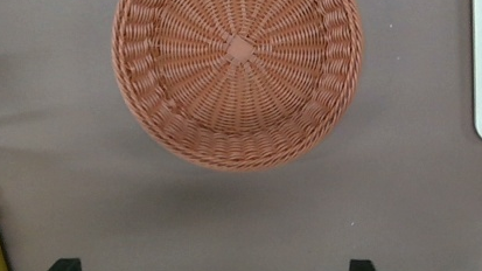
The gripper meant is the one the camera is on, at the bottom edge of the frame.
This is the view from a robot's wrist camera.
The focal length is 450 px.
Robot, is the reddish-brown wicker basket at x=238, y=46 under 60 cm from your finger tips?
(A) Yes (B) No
A
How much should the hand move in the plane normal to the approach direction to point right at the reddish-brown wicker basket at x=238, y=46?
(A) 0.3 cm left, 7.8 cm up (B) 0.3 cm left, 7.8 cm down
A
